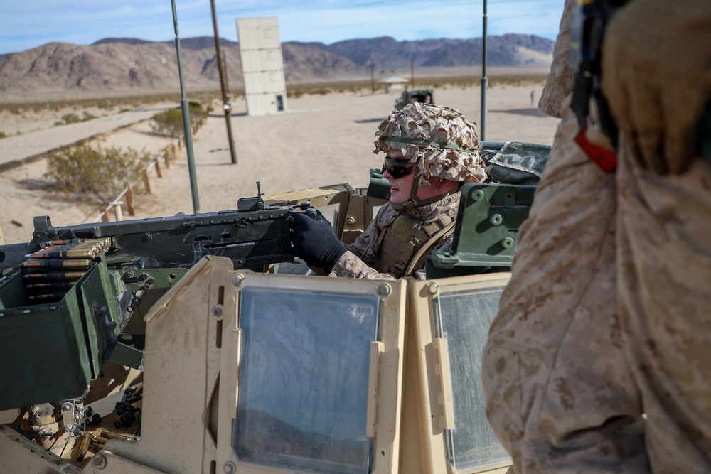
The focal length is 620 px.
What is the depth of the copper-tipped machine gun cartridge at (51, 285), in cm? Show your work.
Edges: (26, 285), (74, 285)
Actual size ≈ 18.7 cm
Size in the image = 74 − 26 = 48 px
Distance = focal length × actual size ÷ size in the image = 620 × 18.7 ÷ 48 = 241.5 cm
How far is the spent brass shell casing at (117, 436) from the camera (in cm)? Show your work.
Edges: (99, 433), (135, 439)
Actual size ≈ 15.6 cm
Size in the image = √((135 − 99)² + (439 − 433)²) = 36 px
Distance = focal length × actual size ÷ size in the image = 620 × 15.6 ÷ 36 = 268.7 cm
